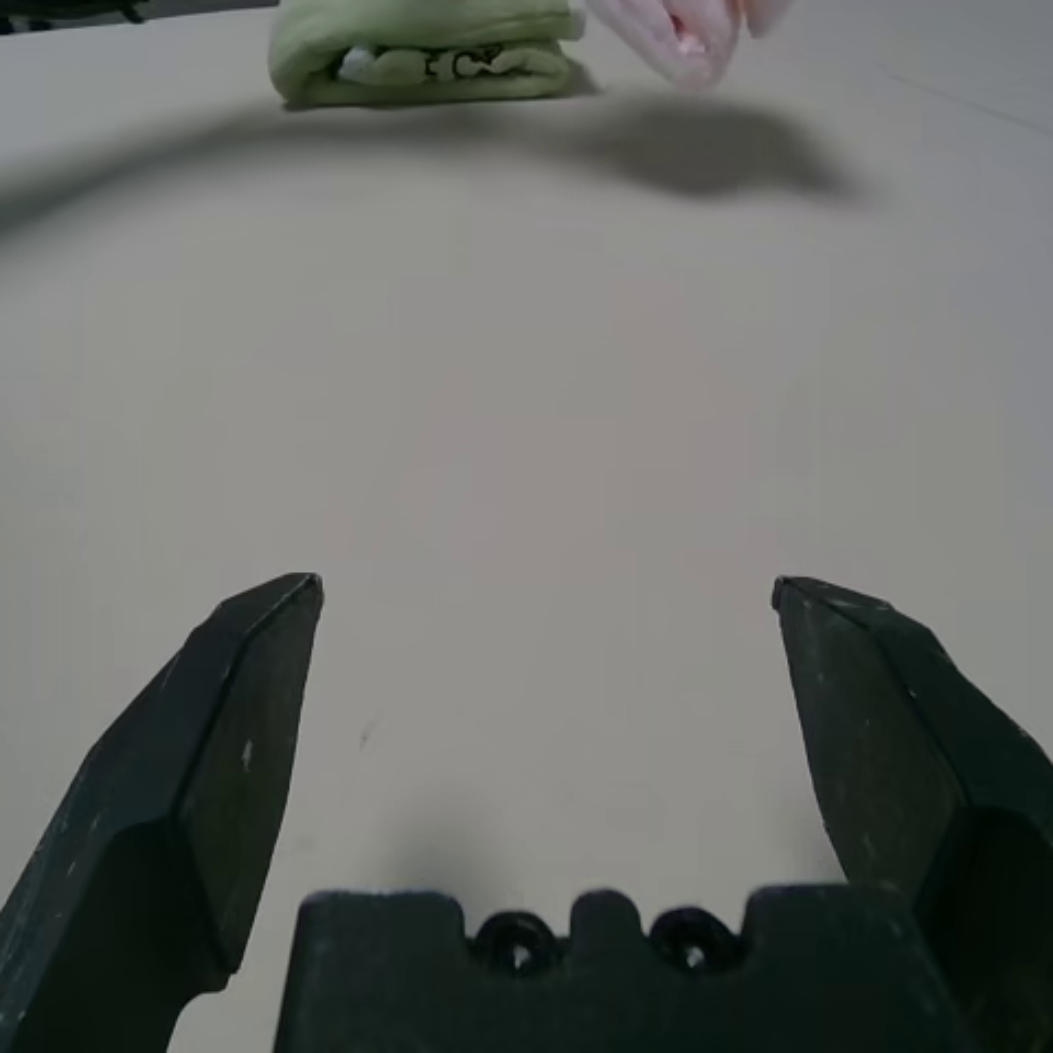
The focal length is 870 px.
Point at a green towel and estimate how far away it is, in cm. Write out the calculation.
Location: (341, 53)
Opposite edges: (270, 52), (562, 52)
Size in pixels = 562 − 270 = 292 px
Real size ≈ 16.2 cm
Depth = focal length × real size / size in pixels = 870 × 16.2 / 292 = 48.3 cm
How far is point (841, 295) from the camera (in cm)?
31.2
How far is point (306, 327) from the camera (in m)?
0.30
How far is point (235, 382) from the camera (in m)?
0.27
